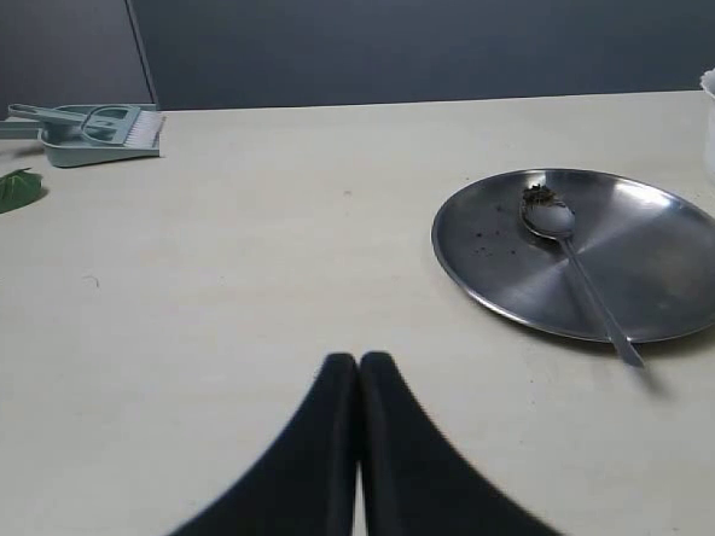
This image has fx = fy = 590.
Q: The plate near (667,261) is how far from the camera?
A: 41.0 centimeters
Q: Could you estimate how far the loose green leaf near (1,193) is from the camera?
A: 52.4 centimeters
Q: How far is the brush near (93,133) from where the picture was taken?
A: 59.9 centimeters
